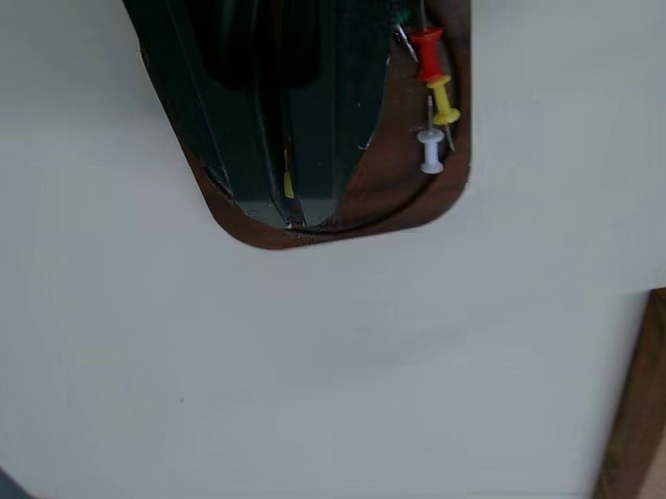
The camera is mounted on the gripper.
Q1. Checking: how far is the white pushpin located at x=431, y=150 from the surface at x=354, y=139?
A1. 6.8 centimetres

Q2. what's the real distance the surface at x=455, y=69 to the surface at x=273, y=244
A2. 8.4 centimetres

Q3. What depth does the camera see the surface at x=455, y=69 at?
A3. 11.7 centimetres

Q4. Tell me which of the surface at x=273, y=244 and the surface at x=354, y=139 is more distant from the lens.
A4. the surface at x=273, y=244

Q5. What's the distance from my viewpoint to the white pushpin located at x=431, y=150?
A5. 12.7 centimetres

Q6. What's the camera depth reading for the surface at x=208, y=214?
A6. 14.4 centimetres

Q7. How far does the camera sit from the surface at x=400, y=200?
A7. 13.9 centimetres

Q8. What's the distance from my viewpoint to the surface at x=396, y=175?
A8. 13.3 centimetres

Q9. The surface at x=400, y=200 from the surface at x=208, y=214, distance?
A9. 6.7 centimetres

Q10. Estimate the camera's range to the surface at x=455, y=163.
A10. 13.2 centimetres

